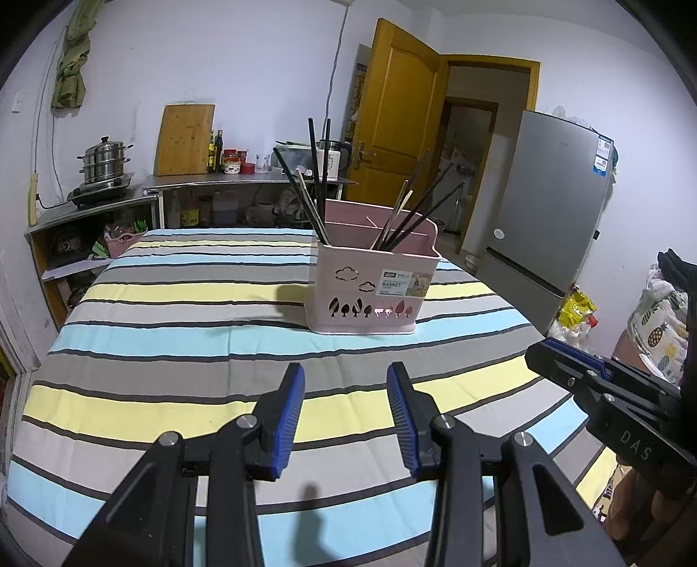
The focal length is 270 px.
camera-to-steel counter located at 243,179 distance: 119.2 cm
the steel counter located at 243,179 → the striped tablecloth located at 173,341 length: 115.7 cm
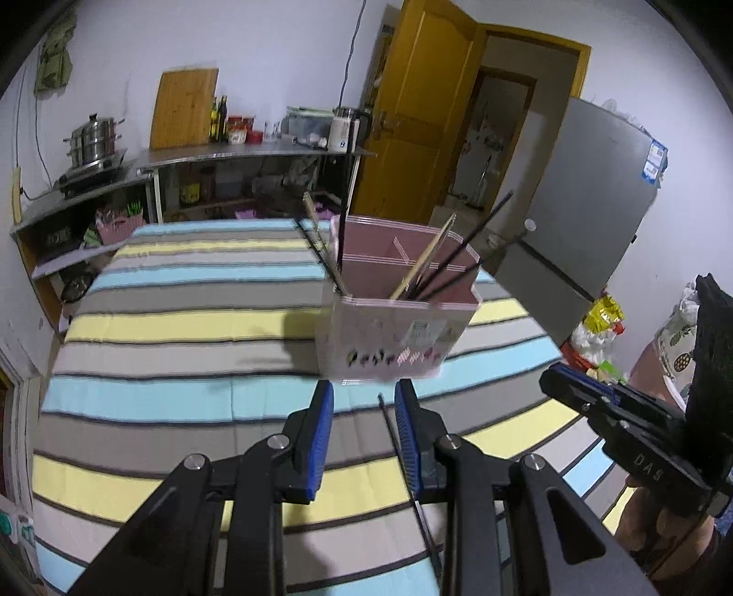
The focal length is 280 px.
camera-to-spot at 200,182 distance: 117.0 cm
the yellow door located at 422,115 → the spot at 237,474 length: 192.7 cm
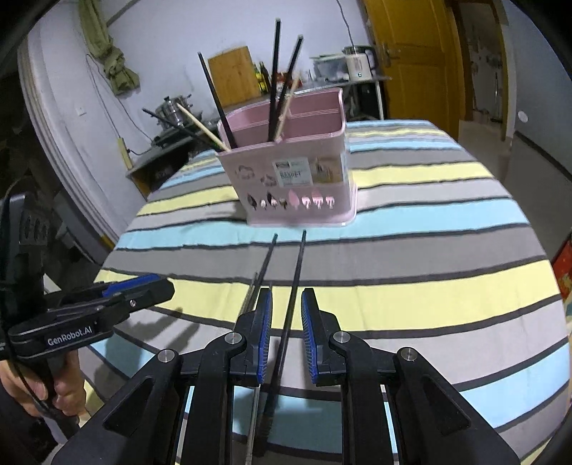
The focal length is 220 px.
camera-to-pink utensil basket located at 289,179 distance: 22.7 cm
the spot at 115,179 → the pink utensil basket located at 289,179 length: 139.1 cm
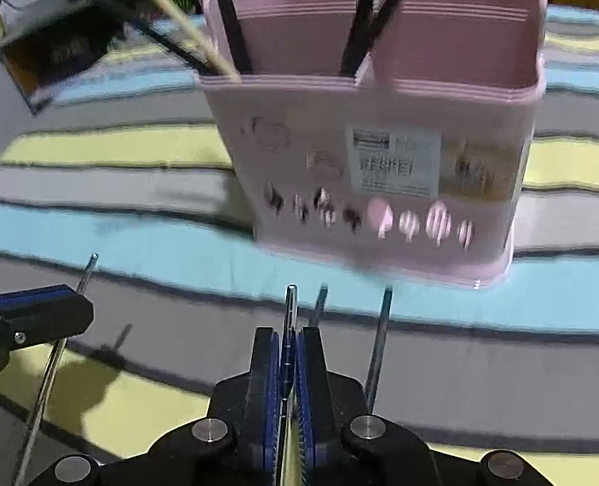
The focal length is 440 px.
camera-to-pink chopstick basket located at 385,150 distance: 17.0 cm
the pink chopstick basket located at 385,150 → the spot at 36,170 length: 35.0 cm
